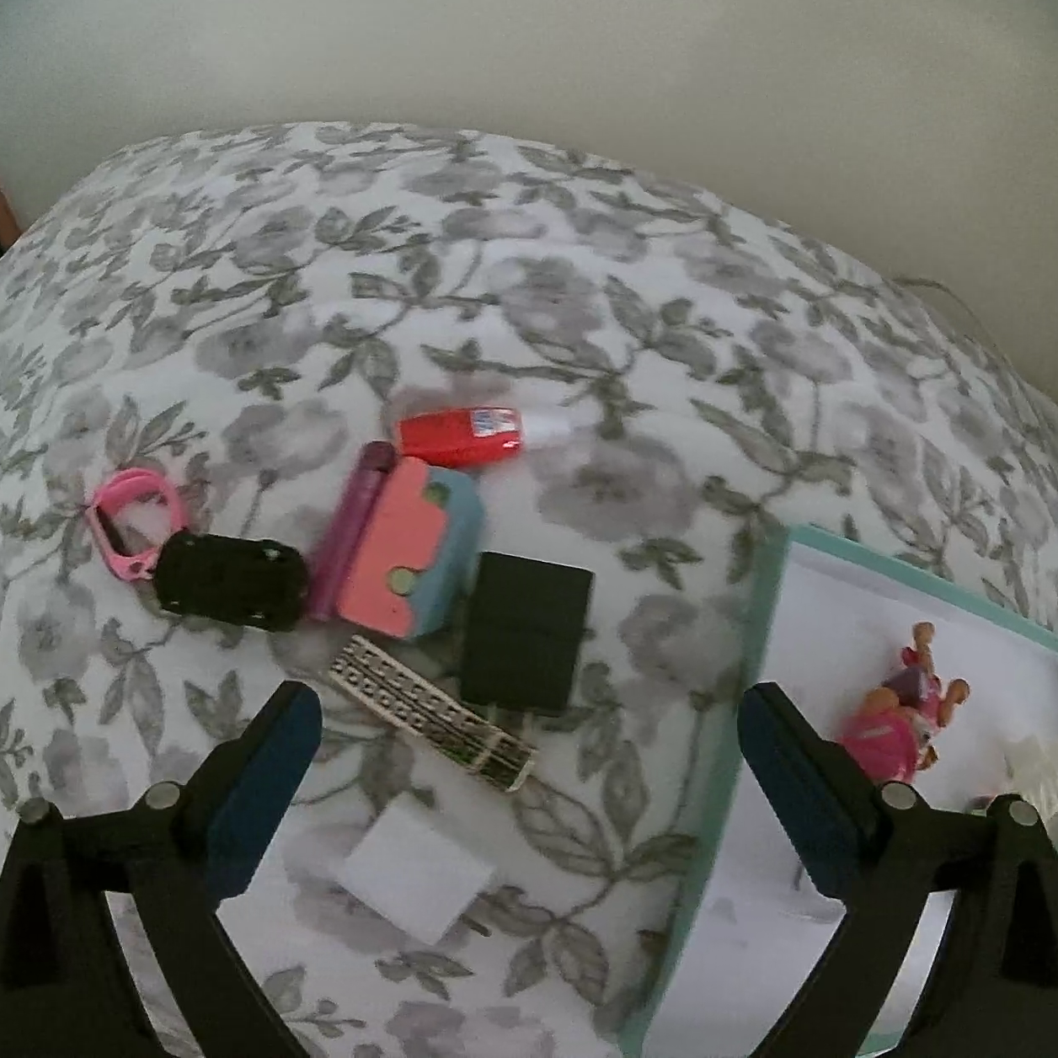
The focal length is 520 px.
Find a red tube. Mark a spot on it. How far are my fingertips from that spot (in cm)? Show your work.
Where the fingertips would meet: pixel (524, 676), depth ≈ 13.1 cm
Red tube: pixel (462, 438), depth ≈ 21.4 cm
Forward = object depth − fingertip depth = 21.4 − 13.1 = 8.3 cm
Right of the fingertips ≈ -2.6 cm
Down from the fingertips ≈ -7.8 cm
Total distance = √(forward² + right² + down²) = √(8.3² + (-2.6)² + (-7.8)²) = 11.7 cm
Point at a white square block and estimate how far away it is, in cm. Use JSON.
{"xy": [420, 872], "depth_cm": 14.5}
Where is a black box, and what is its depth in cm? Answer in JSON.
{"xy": [526, 632], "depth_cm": 17.5}
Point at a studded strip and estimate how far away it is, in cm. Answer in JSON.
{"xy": [436, 725], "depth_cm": 17.5}
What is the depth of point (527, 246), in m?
0.287
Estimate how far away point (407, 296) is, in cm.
26.7
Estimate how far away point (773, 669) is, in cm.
20.0
